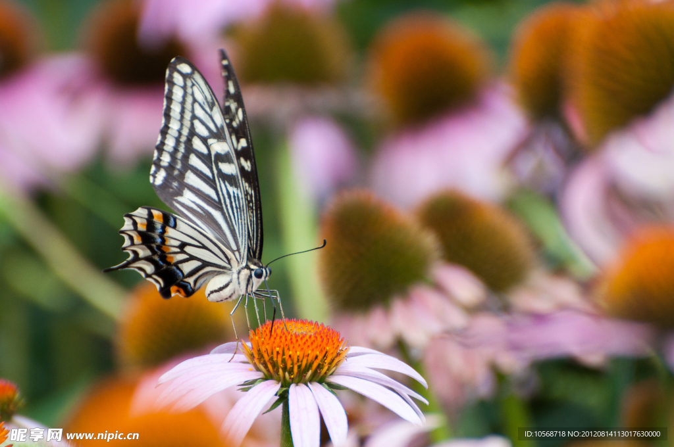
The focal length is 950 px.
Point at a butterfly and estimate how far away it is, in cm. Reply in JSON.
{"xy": [201, 195], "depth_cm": 19.8}
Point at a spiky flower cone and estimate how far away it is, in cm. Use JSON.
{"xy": [426, 66], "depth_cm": 34.0}
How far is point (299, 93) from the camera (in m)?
0.33
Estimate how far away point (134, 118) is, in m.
0.33
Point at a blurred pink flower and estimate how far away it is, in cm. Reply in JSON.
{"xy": [453, 152], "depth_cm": 33.3}
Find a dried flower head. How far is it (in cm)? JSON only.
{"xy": [371, 251], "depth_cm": 22.7}
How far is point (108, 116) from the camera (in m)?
0.34
